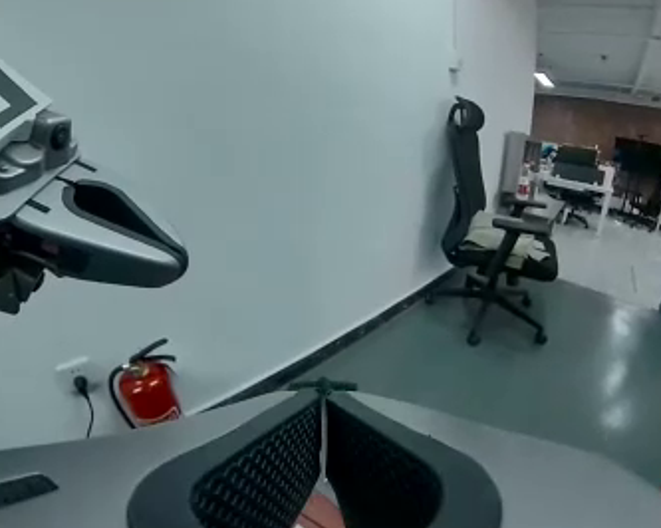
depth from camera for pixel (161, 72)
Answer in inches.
21.3
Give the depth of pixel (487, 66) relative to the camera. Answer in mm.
1544
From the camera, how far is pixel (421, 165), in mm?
1348
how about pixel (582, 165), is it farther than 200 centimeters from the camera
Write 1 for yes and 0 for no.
1
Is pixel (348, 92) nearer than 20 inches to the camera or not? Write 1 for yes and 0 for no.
0
